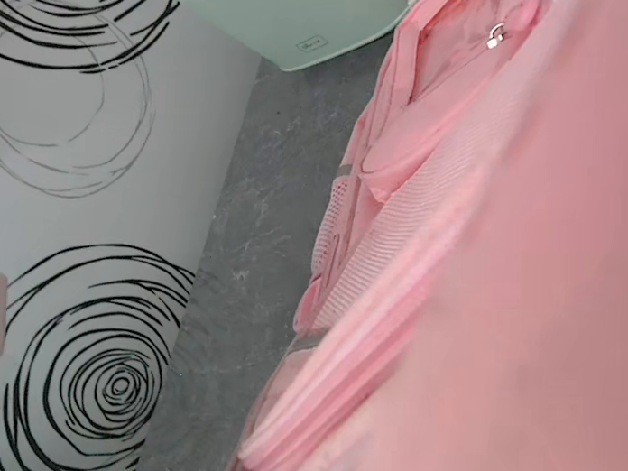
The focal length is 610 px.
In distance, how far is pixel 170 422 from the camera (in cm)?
67.7

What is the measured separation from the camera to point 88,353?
0.671m

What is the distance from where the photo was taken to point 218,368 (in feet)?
2.075

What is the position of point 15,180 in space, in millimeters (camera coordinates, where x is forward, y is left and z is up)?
(639, 298, 53)

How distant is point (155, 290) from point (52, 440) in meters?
0.174

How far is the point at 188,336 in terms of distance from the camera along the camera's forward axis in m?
0.701

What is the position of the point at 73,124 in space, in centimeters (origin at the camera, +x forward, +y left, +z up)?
(66.9, 25.3, 11.2)

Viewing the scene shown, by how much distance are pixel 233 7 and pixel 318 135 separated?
0.129 metres

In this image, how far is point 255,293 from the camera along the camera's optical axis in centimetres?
60.8

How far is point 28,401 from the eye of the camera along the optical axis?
642mm

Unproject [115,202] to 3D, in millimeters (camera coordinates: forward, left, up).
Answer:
(688, 216, 34)

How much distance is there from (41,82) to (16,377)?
28.2cm

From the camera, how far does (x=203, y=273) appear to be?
2.343ft

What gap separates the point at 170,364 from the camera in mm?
717

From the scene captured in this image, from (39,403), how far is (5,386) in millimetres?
36

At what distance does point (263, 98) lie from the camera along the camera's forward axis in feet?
2.277

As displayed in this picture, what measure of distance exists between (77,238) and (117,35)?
21.5cm

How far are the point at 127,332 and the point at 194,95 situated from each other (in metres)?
0.267
